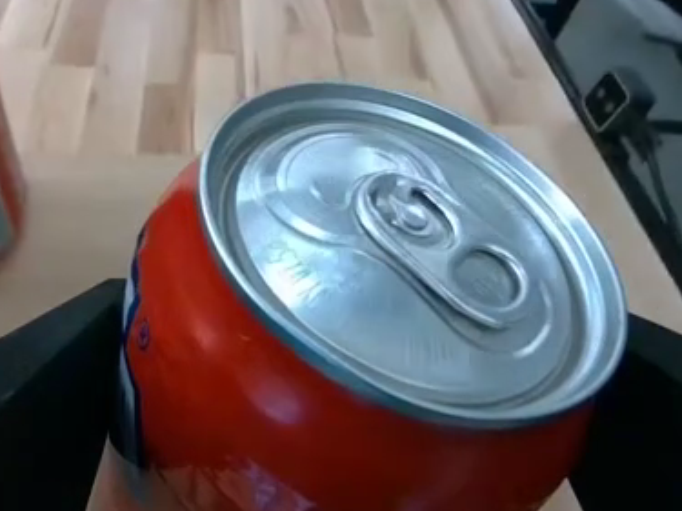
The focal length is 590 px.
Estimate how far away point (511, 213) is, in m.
0.092
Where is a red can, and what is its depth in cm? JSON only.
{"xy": [366, 324], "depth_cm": 7.1}
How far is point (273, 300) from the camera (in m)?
0.070
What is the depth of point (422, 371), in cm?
6.8
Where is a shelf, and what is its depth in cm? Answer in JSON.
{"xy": [77, 126], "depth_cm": 46.6}
